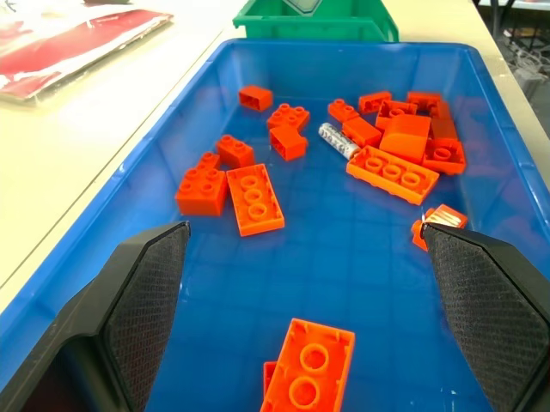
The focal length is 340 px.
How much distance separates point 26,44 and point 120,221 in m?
0.443

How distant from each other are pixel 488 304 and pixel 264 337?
0.439 ft

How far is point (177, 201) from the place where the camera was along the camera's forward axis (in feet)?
0.782

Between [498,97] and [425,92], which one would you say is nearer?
[498,97]

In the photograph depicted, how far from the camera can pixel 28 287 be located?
0.144 m

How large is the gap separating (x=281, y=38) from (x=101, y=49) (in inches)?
11.36

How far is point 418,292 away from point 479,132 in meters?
0.124

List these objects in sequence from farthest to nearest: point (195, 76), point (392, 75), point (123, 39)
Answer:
point (123, 39)
point (392, 75)
point (195, 76)

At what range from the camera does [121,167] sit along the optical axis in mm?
198

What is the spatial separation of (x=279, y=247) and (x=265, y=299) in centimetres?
3.7

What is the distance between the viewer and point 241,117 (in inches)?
13.17

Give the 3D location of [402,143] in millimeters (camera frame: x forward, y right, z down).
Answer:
(252, 96, -49)

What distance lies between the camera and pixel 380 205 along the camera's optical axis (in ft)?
0.792

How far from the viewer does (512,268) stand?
68 mm

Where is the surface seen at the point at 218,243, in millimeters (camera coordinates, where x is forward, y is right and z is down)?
(229, -38, 23)

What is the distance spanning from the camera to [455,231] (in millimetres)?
86

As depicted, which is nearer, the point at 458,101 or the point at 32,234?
the point at 32,234

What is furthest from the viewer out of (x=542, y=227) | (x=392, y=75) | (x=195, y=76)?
(x=392, y=75)

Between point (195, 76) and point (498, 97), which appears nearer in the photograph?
point (498, 97)

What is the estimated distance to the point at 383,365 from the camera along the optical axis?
17.0cm

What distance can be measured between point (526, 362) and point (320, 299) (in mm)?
140

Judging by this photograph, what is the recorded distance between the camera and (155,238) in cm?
8.0

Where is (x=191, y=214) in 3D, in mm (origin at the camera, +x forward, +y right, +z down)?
(246, -61, 4)
